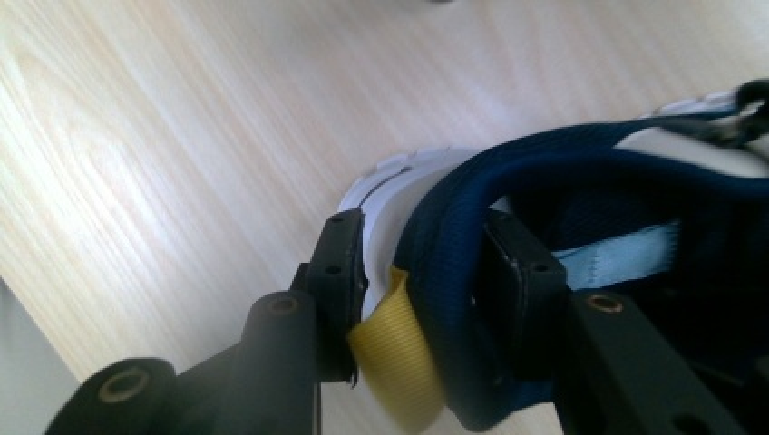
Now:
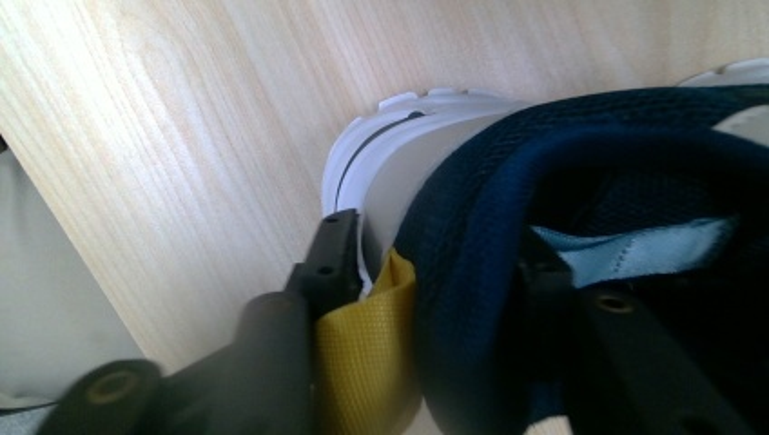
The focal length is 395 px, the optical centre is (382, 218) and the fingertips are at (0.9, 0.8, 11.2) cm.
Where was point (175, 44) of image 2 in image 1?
[115, 140]
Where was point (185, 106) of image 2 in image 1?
[128, 188]
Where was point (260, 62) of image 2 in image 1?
[185, 142]
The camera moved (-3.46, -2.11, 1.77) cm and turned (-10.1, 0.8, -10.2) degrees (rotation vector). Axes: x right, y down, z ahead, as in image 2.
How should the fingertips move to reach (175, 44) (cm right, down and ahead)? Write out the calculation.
Match in image 1: (115, 140)
Lens distortion: small
With the camera's turn undone = (115, 140) rotated by (10.1, -0.8, 10.2) degrees = (115, 12)
Shift in x = 115 − 175 = -60 px
Pixels from centre = 115 − 382 = -267 px
Depth = (focal length × move right − pixels from centre × move ahead) / shift = (395 × (-3.46) − (-267) × 1.77) / (-60) = (-1366.7 − (-472.59)) / (-60) = -894.11 / (-60) = 14.9 cm
Right of the camera = (x − centre x) × depth / focal length = (175 − 382) × 14.9 / 395 = -7.8 cm
Down from the camera = (y − centre y) × depth / focal length = (44 − 218) × 14.9 / 395 = -6.6 cm
Offset = (right, down, depth) − fingertips = (-7.8, -6.6, 14.9) − (0.9, 0.8, 11.2) = (-8.7, -7.4, 3.7) cm
Would closing now pinch that exact spot? no
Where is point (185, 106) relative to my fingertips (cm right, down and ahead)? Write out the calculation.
Match in image 1: (128, 188)
Lens distortion: small
With the camera's turn undone = (128, 188) rotated by (10.1, -0.8, 10.2) degrees = (126, 68)
Shift in x = 126 − 185 = -59 px
Pixels from centre = 126 − 382 = -256 px
Depth = (focal length × move right − pixels from centre × move ahead) / shift = (395 × (-3.46) − (-256) × 1.77) / (-59) = (-1366.7 − (-453.12)) / (-59) = -913.58 / (-59) = 15.5 cm
Right of the camera = (x − centre x) × depth / focal length = (185 − 382) × 15.5 / 395 = -7.7 cm
Down from the camera = (y − centre y) × depth / focal length = (106 − 218) × 15.5 / 395 = -4.4 cm
Offset = (right, down, depth) − fingertips = (-7.7, -4.4, 15.5) − (0.9, 0.8, 11.2) = (-8.6, -5.2, 4.3) cm
Would closing now pinch that exact spot? no
